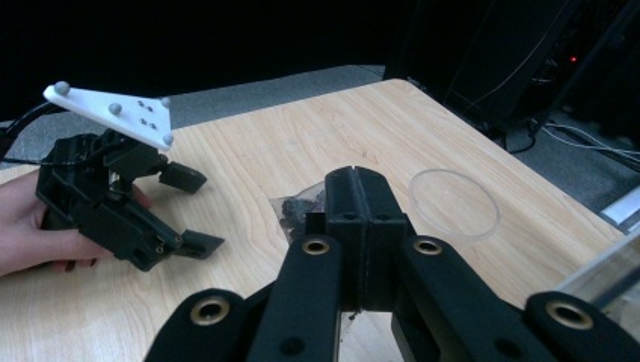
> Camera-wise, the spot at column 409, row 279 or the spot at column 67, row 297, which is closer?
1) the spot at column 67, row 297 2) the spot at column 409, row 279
2
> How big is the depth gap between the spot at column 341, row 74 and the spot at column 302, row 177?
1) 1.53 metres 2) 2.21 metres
1
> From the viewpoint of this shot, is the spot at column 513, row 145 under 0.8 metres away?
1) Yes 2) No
2
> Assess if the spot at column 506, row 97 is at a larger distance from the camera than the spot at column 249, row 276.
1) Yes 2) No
1
